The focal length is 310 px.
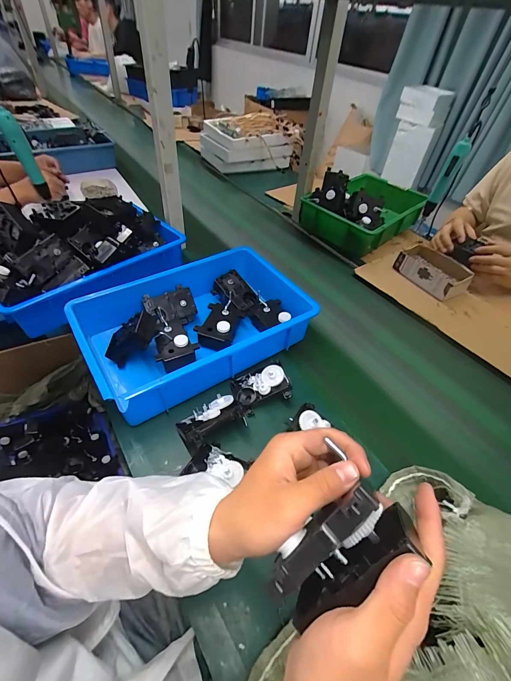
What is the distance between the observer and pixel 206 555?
0.246m

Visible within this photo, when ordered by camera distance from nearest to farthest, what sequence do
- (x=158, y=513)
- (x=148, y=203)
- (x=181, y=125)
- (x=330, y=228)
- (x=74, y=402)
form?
(x=158, y=513)
(x=330, y=228)
(x=74, y=402)
(x=148, y=203)
(x=181, y=125)

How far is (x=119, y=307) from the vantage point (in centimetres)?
63.9

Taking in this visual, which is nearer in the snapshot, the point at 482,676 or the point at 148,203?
the point at 482,676

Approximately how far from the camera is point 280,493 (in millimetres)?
226

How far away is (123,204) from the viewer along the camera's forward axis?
2.382 feet

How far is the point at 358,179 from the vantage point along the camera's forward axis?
1.060 m

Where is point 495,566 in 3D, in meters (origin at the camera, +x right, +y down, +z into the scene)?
(0.275, 0.259, 0.353)

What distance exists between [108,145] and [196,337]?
40.84 inches

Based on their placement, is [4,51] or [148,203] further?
[4,51]

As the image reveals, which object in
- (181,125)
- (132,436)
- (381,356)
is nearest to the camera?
(132,436)

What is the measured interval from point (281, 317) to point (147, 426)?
0.332 metres

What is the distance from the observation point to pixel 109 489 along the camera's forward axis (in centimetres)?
30.8

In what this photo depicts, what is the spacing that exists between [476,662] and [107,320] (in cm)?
71.0

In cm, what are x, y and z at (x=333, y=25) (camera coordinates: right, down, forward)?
(17.1, -69.4, 67.8)

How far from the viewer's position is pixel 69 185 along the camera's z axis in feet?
3.451

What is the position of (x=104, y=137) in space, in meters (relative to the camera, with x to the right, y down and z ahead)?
(-0.608, -0.818, 1.236)

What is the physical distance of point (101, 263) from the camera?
65.6 centimetres

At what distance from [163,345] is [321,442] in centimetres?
43.2

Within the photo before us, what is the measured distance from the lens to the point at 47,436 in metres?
1.063

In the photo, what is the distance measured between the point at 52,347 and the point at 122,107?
6.000ft

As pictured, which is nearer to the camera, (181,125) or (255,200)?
(255,200)

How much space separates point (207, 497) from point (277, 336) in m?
0.342
